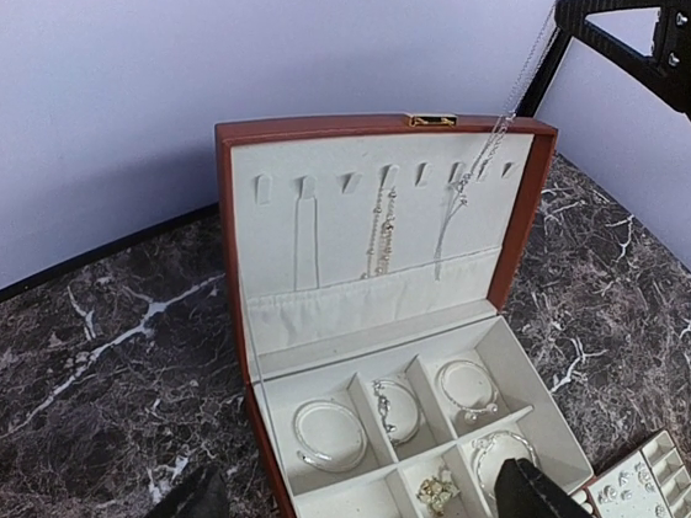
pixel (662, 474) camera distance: 31.0 cm
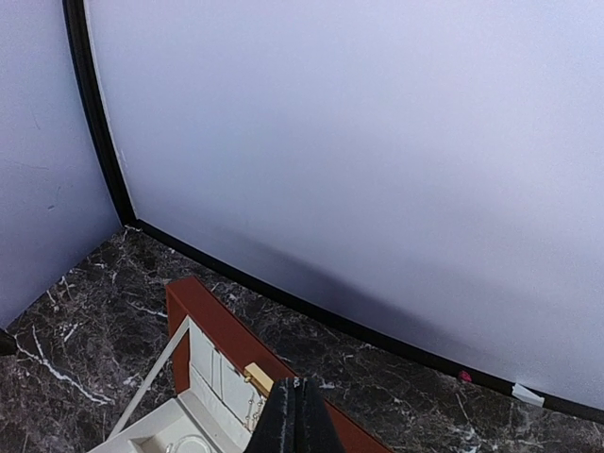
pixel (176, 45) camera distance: 35.9 cm
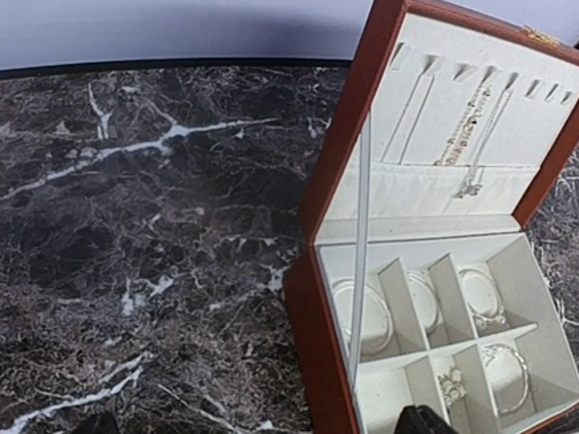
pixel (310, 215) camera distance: 30.7 cm
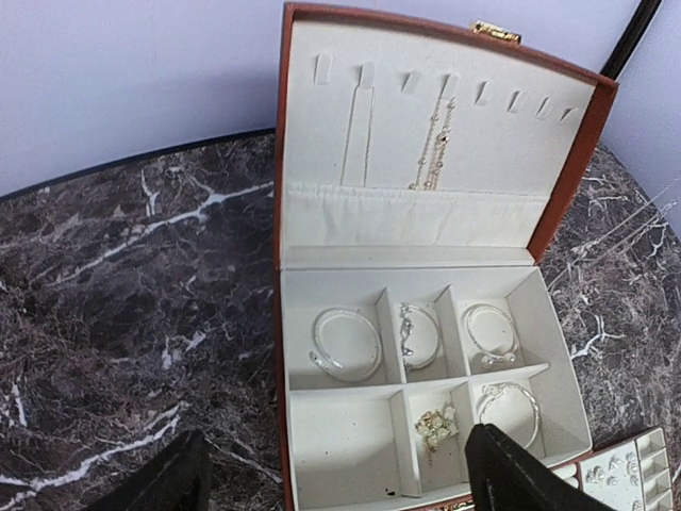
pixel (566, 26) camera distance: 44.3 cm
